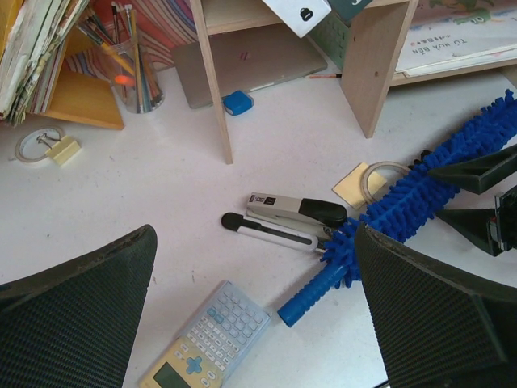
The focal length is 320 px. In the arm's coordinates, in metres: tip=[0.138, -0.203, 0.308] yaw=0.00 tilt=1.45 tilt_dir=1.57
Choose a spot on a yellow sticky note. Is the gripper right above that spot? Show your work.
Yellow sticky note: at (347, 189)
Going straight down, the gripper lands at: (269, 337)
Gap right in the picture ≈ 0.131 m
Gap up in the picture ≈ 0.217 m
Picture right, in the arm's axes = (cos(yaw), sin(yaw)) = (cos(0.00), sin(0.00)) = (1.000, 0.000)
Picture up, in the arm's axes = (-sin(yaw), cos(yaw)) = (0.000, 1.000)
Move = gap right × picture right + gap up × picture up = 0.131 × (1.000, 0.000) + 0.217 × (0.000, 1.000) = (0.131, 0.217) m
Goal = tip + move = (0.138, -0.203) + (0.131, 0.217) = (0.269, 0.014) m
Distance to move = √(0.131² + 0.217²) = 0.253 m
Lined up (within 0.02 m)? 0.253 ≥ 0.02, so no
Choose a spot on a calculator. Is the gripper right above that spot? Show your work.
Calculator: at (207, 351)
Going straight down, the gripper lands at: (269, 337)
Gap right in the picture ≈ -0.077 m
Gap up in the picture ≈ -0.017 m
Picture right, in the arm's axes = (cos(yaw), sin(yaw)) = (cos(0.00), sin(0.00)) = (1.000, 0.000)
Picture up, in the arm's axes = (-sin(yaw), cos(yaw)) = (0.000, 1.000)
Move = gap right × picture right + gap up × picture up = -0.077 × (1.000, 0.000) + (-0.017) × (0.000, 1.000) = (-0.077, -0.017) m
Goal = tip + move = (0.138, -0.203) + (-0.077, -0.017) = (0.061, -0.220) m
Distance to move = √((-0.077)² + (-0.017)²) = 0.079 m
Lined up (within 0.02 m)? 0.079 ≥ 0.02, so no
